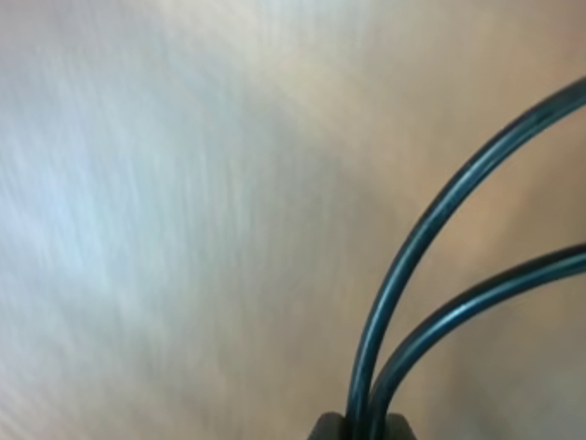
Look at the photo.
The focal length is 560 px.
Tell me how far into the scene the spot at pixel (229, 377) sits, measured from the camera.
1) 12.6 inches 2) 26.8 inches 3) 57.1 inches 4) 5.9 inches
4) 5.9 inches
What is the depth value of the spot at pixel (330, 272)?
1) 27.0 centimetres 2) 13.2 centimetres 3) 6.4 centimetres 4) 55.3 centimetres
2) 13.2 centimetres
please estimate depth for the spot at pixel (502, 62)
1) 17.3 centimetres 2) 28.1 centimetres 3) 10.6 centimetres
3) 10.6 centimetres
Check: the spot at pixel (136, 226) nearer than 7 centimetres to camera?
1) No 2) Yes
1) No
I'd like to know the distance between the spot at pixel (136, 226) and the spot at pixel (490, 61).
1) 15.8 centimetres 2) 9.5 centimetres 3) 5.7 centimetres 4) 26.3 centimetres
2) 9.5 centimetres
